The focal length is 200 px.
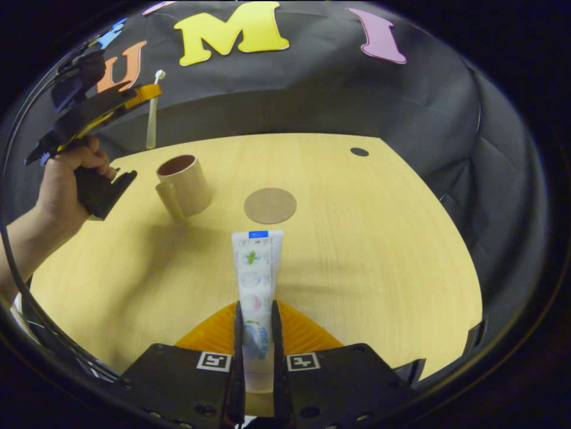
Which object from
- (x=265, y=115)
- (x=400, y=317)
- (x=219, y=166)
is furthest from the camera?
(x=265, y=115)

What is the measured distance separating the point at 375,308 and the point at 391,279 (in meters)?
0.055

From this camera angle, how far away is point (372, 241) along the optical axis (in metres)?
0.277

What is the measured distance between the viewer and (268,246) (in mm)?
146

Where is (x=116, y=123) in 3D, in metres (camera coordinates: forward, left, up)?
(0.432, 0.635, 0.419)

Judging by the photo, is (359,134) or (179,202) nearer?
(179,202)

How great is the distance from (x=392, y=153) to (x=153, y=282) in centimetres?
67.6

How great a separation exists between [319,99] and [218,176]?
39.5 cm

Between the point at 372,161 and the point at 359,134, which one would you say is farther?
the point at 359,134

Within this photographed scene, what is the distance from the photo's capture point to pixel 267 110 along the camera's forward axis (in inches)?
19.61

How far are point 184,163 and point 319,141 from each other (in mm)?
384

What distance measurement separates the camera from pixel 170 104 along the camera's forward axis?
43.9 centimetres

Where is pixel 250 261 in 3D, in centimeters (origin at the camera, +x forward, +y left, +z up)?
(14.2, 2.6, -4.1)

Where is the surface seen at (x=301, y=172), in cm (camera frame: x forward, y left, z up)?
(40.2, -3.5, 10.2)

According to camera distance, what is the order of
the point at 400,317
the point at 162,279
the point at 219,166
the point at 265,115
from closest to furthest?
the point at 400,317 < the point at 162,279 < the point at 219,166 < the point at 265,115

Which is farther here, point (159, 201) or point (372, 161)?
point (372, 161)

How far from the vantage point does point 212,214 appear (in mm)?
316

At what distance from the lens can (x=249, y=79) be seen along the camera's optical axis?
16.34 inches

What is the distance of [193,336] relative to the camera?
0.254 ft

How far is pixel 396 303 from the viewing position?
0.201 metres

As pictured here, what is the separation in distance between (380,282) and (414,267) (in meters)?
0.074

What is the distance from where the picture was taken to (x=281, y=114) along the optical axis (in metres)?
0.510

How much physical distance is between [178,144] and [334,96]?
0.547m
